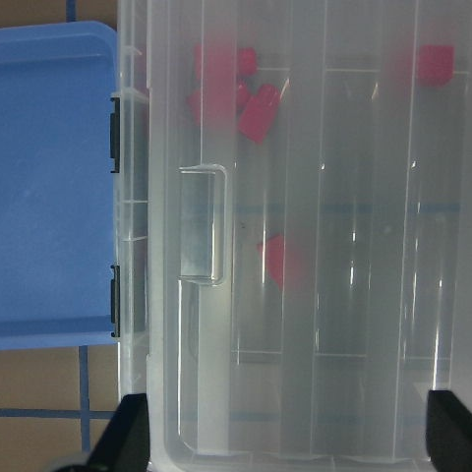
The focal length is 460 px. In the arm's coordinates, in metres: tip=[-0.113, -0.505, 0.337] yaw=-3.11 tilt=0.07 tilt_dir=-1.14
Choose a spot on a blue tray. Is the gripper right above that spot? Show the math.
Blue tray: at (21, 188)
Where the gripper would land: (271, 274)
Offset right in the picture ≈ -0.271 m
Offset up in the picture ≈ 0.100 m
Picture right, in the arm's axes = (cos(yaw), sin(yaw)) = (cos(-3.11), sin(-3.11)) = (-1.000, -0.032)
Picture up, in the arm's axes = (-sin(yaw), cos(yaw)) = (0.032, -1.000)
Move = offset right * picture right + offset up * picture up = -0.271 * (-1.000, -0.032) + 0.100 * (0.032, -1.000) = (0.274, -0.091) m
Goal = tip + move = (-0.113, -0.505) + (0.274, -0.091) = (0.161, -0.596) m
Distance to move = sqrt(0.274^2 + (-0.091)^2) = 0.289 m
Lined up (within 0.02 m)? 0.289 >= 0.02, so no
